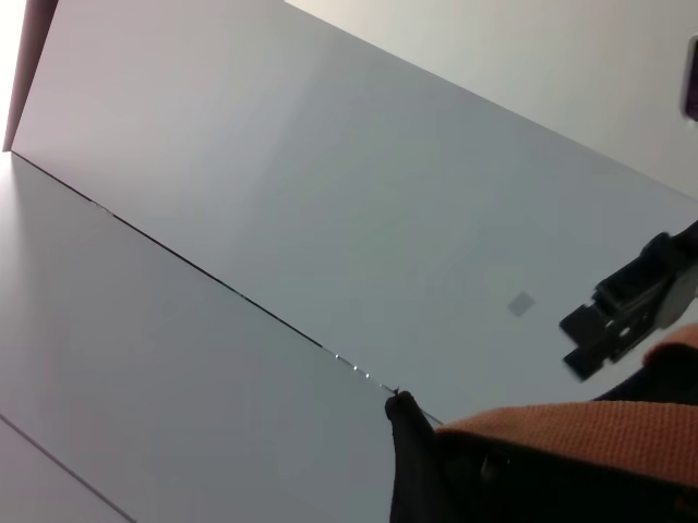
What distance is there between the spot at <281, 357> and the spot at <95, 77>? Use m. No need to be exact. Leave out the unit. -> 0.52
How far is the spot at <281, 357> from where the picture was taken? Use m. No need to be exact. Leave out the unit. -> 0.89
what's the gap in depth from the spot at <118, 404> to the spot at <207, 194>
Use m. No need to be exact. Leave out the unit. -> 0.27
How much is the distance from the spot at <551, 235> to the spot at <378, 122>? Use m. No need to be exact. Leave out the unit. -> 0.26
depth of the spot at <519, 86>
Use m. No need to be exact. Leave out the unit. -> 0.84
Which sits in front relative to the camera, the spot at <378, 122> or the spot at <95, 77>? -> spot at <378, 122>
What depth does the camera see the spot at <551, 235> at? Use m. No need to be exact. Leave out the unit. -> 0.81
